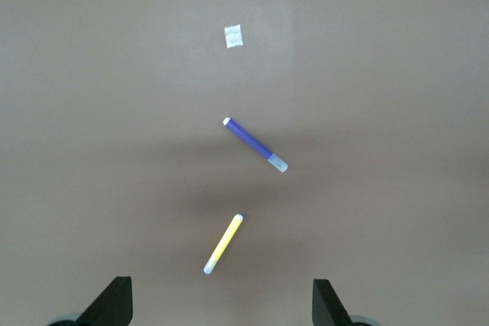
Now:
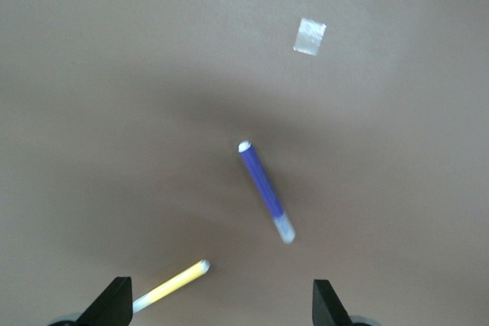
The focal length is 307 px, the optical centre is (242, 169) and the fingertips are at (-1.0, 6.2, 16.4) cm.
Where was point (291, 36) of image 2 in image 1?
[222, 41]
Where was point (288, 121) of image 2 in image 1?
[246, 92]
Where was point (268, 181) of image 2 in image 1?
[252, 136]
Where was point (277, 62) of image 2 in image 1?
[222, 59]
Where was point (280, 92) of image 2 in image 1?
[232, 77]
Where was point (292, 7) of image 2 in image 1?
[215, 24]
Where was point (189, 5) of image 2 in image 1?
[156, 52]
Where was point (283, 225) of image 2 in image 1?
[275, 161]
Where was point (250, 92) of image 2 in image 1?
[214, 85]
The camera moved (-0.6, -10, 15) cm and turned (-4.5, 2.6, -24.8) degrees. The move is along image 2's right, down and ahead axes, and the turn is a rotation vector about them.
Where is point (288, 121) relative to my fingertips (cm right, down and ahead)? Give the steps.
Match in image 1: (246, 92)
Lens distortion: small
Without the rotation = (246, 92) rotated by (4.5, -2.6, 24.8) degrees = (270, 73)
Parallax in y = 73 - 121 = -48 px
Pixels from centre = 73 - 169 = -96 px
Depth = (focal length * move down - pixels from centre * move ahead) / parallax = (307 * (-10) - (-96) * 15) / (-48) = (-3070 - (-1440)) / (-48) = -1630 / (-48) = 34.0 cm
Right of the camera = (x - centre x) * depth / focal length = (288 - 242) * 34.0 / 307 = 5.1 cm
Down from the camera = (y - centre y) * depth / focal length = (121 - 169) * 34.0 / 307 = -5.3 cm
Offset = (right, down, depth) - fingertips = (5.1, -5.3, 34.0) - (-1.0, 6.2, 16.4) = (6.1, -11.5, 17.6) cm
If I closed now, would that point be between the fingertips? no
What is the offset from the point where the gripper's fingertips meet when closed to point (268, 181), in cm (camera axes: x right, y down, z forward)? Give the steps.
Match in image 1: (252, 136)
Lens distortion: small
Without the rotation = (252, 136) rotated by (4.5, -2.6, 24.8) degrees = (257, 117)
Parallax in y = 117 - 181 = -64 px
Pixels from centre = 117 - 169 = -52 px
Depth = (focal length * move down - pixels from centre * move ahead) / parallax = (307 * (-10) - (-52) * 15) / (-64) = (-3070 - (-780)) / (-64) = -2290 / (-64) = 35.8 cm
Right of the camera = (x - centre x) * depth / focal length = (268 - 242) * 35.8 / 307 = 3.0 cm
Down from the camera = (y - centre y) * depth / focal length = (181 - 169) * 35.8 / 307 = 1.4 cm
Offset = (right, down, depth) - fingertips = (3.0, 1.4, 35.8) - (-1.0, 6.2, 16.4) = (4.0, -4.8, 19.4) cm
If I closed now, would that point be between the fingertips? no
